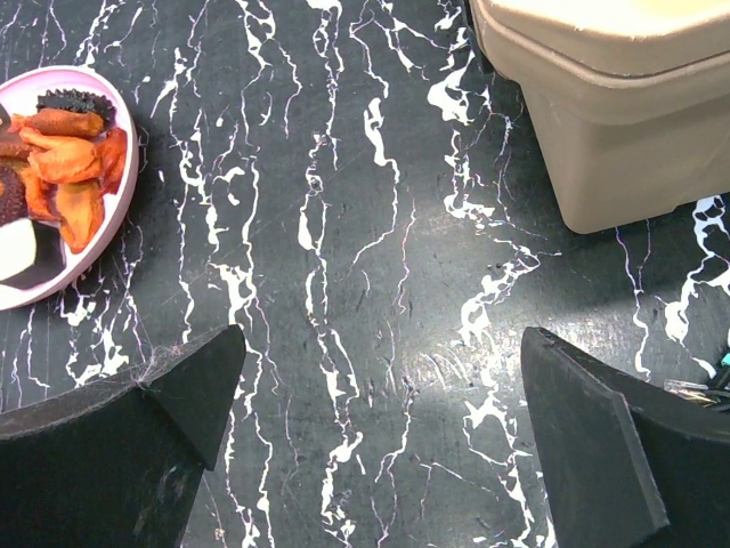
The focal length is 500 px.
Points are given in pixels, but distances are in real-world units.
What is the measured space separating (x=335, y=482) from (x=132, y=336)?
0.177 metres

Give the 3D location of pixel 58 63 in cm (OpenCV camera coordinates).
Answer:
(-27.0, -18.6, 45.8)

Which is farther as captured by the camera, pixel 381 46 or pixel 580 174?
pixel 381 46

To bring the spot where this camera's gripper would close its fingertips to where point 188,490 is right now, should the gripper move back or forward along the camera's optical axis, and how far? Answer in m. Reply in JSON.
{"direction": "back", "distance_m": 0.034}

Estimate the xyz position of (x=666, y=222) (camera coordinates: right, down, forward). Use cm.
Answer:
(16.7, -2.9, 26.1)

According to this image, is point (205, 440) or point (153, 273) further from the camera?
point (153, 273)

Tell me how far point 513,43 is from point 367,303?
0.198 m

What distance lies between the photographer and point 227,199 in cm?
35.9

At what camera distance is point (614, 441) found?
81mm

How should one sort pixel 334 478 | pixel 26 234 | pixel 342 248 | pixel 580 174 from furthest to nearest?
pixel 26 234
pixel 342 248
pixel 334 478
pixel 580 174

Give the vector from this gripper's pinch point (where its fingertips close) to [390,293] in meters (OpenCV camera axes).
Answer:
(0.012, -0.007, 0.152)

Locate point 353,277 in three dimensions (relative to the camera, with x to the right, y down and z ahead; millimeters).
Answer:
(-7, 3, 312)

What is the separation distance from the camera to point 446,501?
0.260 meters

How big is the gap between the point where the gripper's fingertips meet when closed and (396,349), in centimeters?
14.5

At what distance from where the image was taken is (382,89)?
34.4 centimetres

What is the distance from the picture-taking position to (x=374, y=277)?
12.10 inches

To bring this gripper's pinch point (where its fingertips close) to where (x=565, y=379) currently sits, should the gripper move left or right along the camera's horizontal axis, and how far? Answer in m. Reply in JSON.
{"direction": "right", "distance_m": 0.040}

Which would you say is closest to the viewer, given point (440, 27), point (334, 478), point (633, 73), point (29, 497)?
point (29, 497)

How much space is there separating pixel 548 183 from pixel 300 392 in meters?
0.195

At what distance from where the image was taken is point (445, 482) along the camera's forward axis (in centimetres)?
26.2

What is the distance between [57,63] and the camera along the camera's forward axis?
0.459 m

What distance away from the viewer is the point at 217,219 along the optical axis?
357mm

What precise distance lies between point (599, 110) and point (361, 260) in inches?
8.00

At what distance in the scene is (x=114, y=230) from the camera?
0.361 metres

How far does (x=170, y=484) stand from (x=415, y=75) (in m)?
0.304

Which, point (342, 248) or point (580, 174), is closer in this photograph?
point (580, 174)

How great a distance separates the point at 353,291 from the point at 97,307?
194mm
